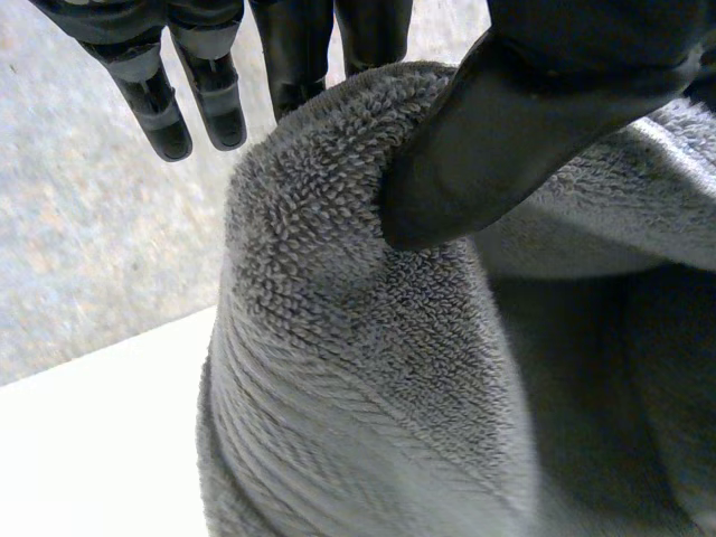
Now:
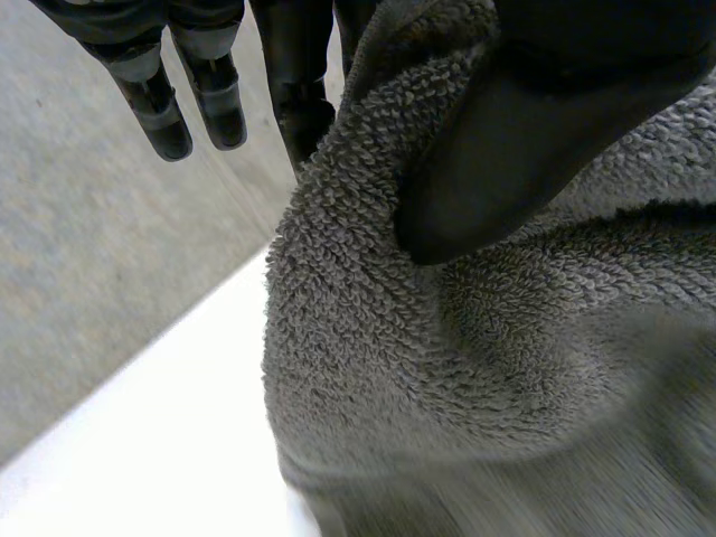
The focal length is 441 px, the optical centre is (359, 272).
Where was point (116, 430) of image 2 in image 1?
[69, 406]
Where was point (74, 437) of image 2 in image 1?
[31, 399]
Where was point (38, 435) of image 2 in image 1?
[5, 385]
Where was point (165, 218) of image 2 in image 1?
[195, 228]
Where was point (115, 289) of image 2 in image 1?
[127, 276]
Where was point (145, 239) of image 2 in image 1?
[171, 241]
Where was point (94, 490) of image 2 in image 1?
[20, 458]
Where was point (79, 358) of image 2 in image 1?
[71, 327]
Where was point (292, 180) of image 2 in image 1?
hidden
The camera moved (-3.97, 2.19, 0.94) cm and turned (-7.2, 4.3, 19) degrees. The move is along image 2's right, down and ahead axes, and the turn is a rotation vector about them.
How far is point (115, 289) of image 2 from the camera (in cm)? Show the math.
Same point in image 1: (127, 276)
Lens distortion: small
With the camera's turn undone = (127, 276) rotated by (7.2, -4.3, -19) degrees = (90, 305)
Shift in x = 90 − 115 = -25 px
Pixels from centre = 90 − 359 = -269 px
Depth = (focal length × move right − pixels from centre × move ahead) / shift = (441 × (-3.97) − (-269) × 0.94) / (-25) = (-1750.77 − (-252.86)) / (-25) = -1497.91 / (-25) = 59.9 cm
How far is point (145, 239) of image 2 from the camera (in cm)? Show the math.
Same point in image 1: (171, 241)
Lens distortion: small
With the camera's turn undone = (171, 241) rotated by (7.2, -4.3, -19) degrees = (120, 255)
Shift in x = 120 − 145 = -25 px
Pixels from centre = 120 − 359 = -239 px
Depth = (focal length × move right − pixels from centre × move ahead) / shift = (441 × (-3.97) − (-239) × 0.94) / (-25) = (-1750.77 − (-224.66)) / (-25) = -1526.11 / (-25) = 61.0 cm
